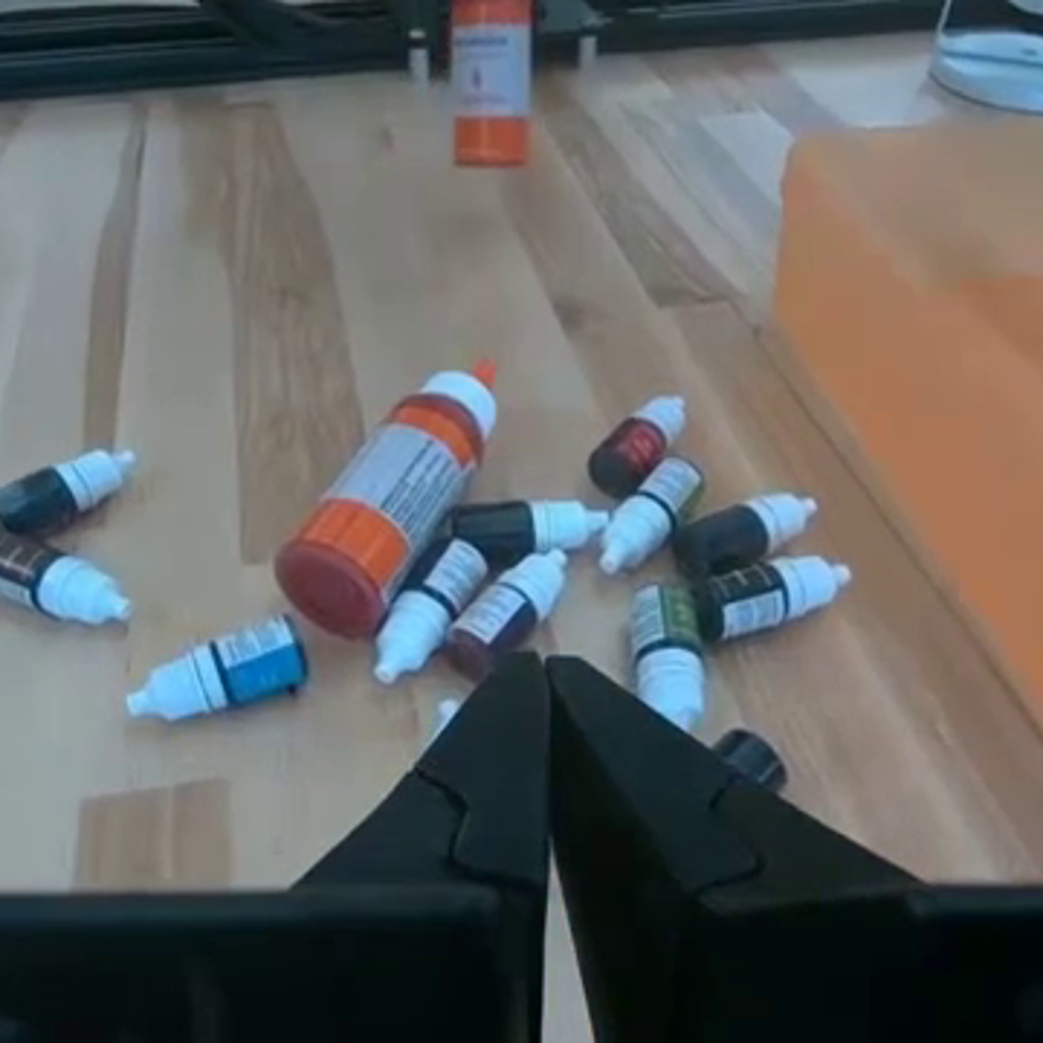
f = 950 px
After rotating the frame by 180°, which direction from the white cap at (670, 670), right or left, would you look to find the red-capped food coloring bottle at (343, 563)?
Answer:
Right
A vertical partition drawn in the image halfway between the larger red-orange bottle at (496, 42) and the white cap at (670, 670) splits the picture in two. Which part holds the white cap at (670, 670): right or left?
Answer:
Right
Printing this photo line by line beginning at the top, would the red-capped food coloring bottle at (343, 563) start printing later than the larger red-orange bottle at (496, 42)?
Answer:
Yes
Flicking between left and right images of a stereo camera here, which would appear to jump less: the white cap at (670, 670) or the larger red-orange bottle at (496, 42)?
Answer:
The larger red-orange bottle
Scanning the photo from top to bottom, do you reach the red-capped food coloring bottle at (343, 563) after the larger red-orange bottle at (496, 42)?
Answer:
Yes
